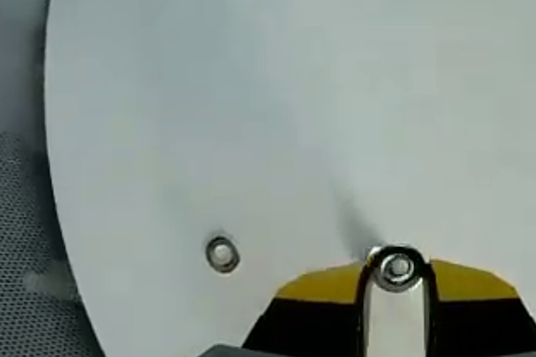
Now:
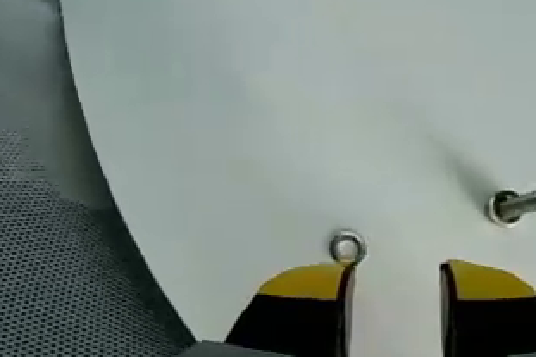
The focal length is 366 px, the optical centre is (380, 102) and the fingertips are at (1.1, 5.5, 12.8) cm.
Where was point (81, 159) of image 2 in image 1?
[34, 126]
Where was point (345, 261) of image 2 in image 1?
[219, 263]
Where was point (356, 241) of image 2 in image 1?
[232, 246]
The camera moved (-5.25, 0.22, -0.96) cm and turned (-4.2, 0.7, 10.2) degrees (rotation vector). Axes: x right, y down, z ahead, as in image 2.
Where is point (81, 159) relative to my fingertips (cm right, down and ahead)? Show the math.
Match in image 1: (34, 126)
Lens distortion: too large to triangulate
Depth by eye ≈ 19.4 cm
Right of the camera ≈ -21.4 cm
Down from the camera ≈ 4.1 cm
From the fingertips = (right, down, depth) - fingertips = (-21.4, 4.1, 19.4) - (1.1, 5.5, 12.8) = (-22.5, -1.4, 6.6) cm
Between the fingers? no
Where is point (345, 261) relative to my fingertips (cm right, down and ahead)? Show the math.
Match in image 1: (219, 263)
Lens distortion: too large to triangulate
Depth by eye ≈ 17.7 cm
Right of the camera ≈ -1.8 cm
Down from the camera ≈ 8.3 cm
From the fingertips = (right, down, depth) - fingertips = (-1.8, 8.3, 17.7) - (1.1, 5.5, 12.8) = (-2.9, 2.8, 4.9) cm
Between the fingers? no
